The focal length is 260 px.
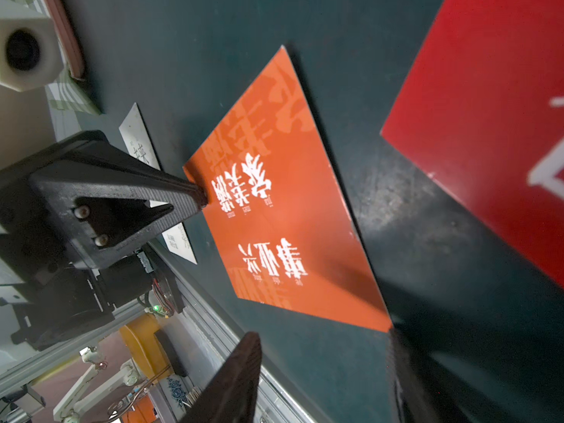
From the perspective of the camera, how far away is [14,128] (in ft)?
0.52

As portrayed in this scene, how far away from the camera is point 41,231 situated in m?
0.17

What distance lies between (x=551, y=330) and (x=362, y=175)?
60mm

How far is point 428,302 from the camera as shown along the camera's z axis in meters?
0.08

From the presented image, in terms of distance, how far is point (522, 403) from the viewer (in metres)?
0.07

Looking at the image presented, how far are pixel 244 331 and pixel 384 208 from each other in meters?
0.19

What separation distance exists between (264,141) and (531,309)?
101mm

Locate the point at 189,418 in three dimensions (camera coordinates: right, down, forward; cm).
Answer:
(-2.3, 5.0, 7.2)

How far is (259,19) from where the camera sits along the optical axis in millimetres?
91

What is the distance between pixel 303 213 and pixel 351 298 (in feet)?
0.13

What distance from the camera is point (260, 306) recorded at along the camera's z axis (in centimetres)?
18.4

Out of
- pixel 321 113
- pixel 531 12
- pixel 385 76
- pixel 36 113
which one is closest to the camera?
pixel 531 12

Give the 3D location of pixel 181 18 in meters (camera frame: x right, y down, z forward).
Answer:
(-0.048, -0.088, 0.130)

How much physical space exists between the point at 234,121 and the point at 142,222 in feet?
0.33

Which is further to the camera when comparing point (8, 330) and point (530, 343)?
point (8, 330)

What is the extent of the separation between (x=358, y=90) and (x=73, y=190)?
0.16 m

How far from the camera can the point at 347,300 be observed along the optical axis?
0.352 ft

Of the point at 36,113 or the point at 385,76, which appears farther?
the point at 36,113

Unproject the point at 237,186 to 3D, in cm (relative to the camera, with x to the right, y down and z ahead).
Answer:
(-2.3, -1.3, 14.4)

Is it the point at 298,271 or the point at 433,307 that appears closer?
the point at 433,307

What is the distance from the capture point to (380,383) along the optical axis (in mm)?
112

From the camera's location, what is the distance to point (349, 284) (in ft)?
0.34

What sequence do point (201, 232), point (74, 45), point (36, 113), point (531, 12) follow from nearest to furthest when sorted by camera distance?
point (531, 12), point (36, 113), point (201, 232), point (74, 45)
